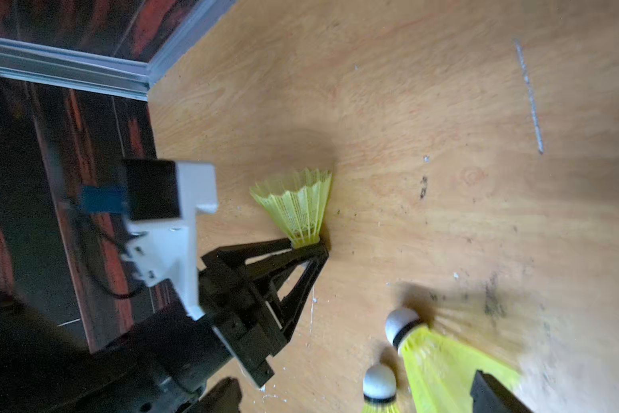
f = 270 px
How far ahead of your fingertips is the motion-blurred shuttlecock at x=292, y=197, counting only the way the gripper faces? about 0.139 metres
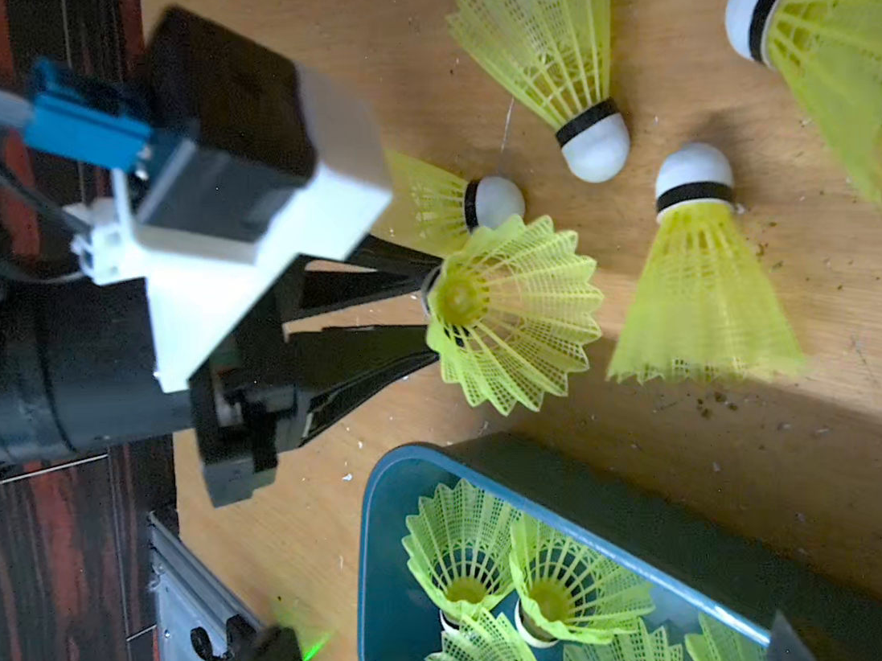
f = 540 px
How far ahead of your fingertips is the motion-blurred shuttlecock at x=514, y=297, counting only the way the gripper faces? about 0.130 metres
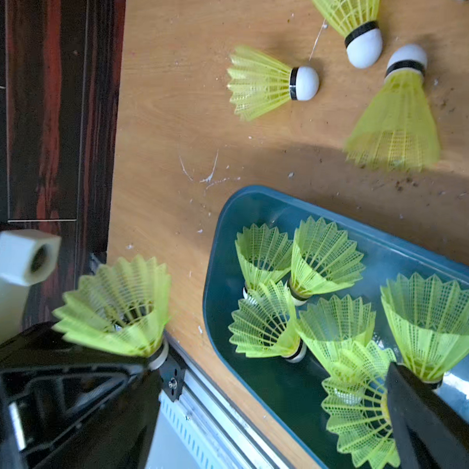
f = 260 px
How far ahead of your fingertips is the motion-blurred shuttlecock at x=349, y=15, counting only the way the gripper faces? about 0.192 metres
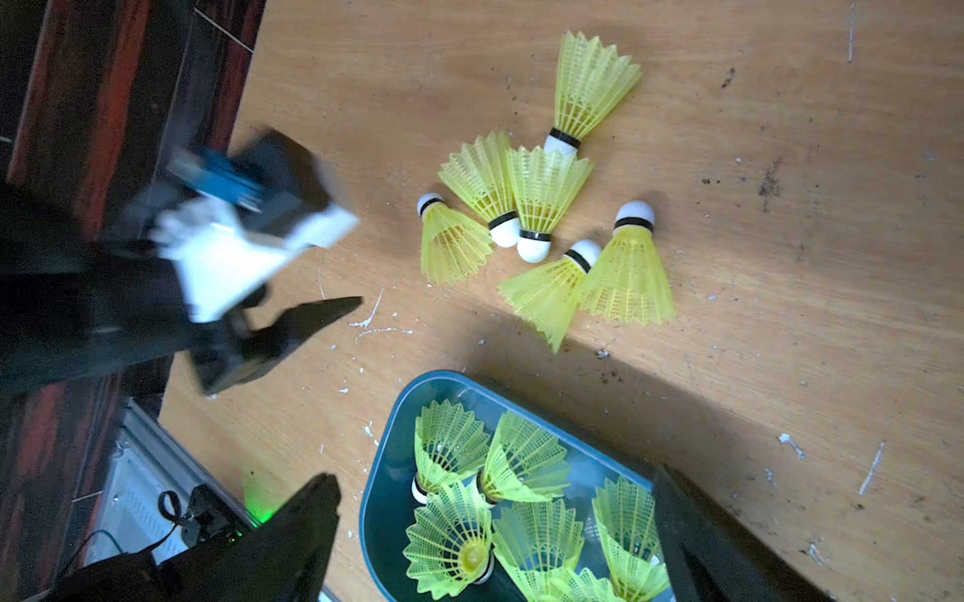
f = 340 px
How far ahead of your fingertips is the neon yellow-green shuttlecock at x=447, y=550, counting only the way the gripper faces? about 0.085 metres
